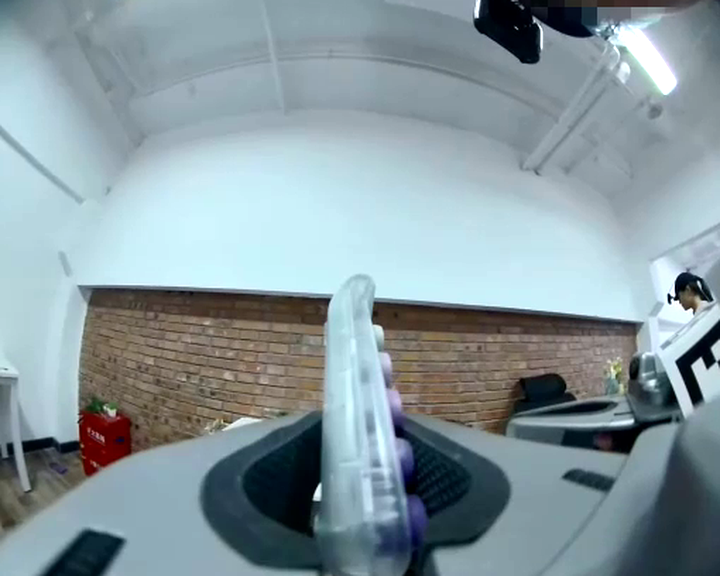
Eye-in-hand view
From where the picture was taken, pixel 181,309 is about 106.0cm away.
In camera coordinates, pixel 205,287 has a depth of 98.2cm.
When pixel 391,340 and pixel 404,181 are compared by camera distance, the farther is pixel 404,181.
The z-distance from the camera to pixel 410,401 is 101.8cm.
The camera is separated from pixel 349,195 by 122.7cm.
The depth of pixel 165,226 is 107.7cm.
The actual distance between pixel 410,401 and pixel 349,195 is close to 121.4cm.
